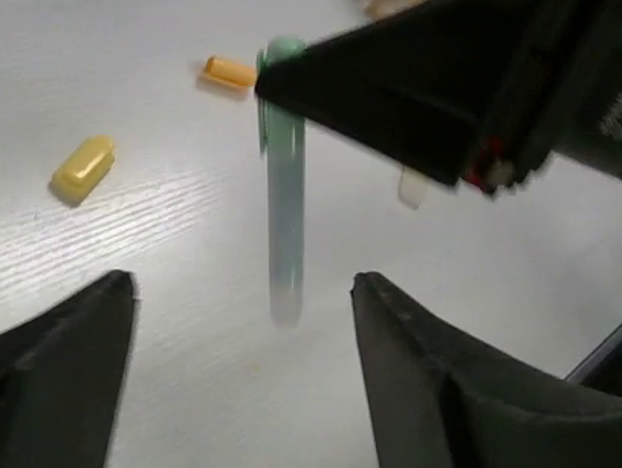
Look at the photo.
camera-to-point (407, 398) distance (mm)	93
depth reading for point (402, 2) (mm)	562
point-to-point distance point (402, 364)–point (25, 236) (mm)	311
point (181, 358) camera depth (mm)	368
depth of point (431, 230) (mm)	520
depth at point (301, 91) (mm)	210
